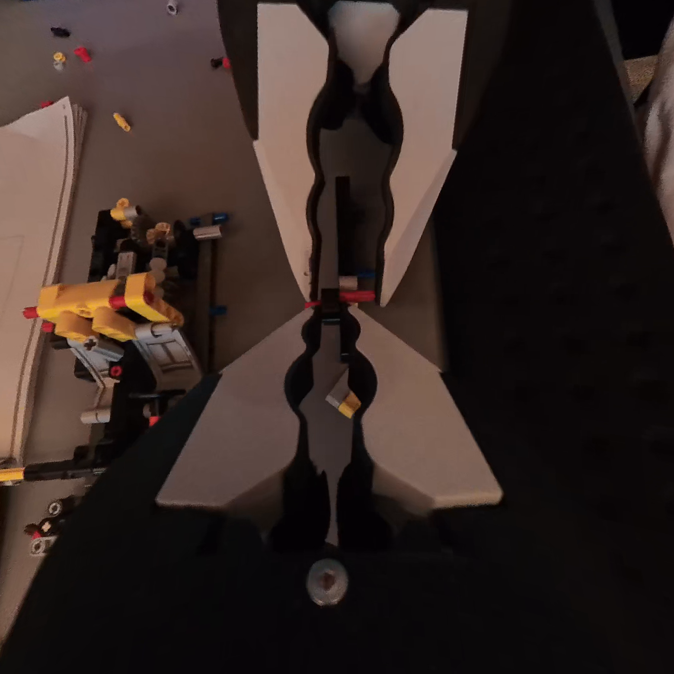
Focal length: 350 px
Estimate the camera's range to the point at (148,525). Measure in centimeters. 6.0 cm or so.
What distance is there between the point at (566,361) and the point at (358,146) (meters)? Around 0.178 m.
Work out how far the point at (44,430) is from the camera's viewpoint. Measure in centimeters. 20.0 cm from the camera.
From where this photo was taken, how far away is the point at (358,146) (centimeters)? Close to 22.9 cm.
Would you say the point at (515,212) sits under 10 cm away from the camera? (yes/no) No.
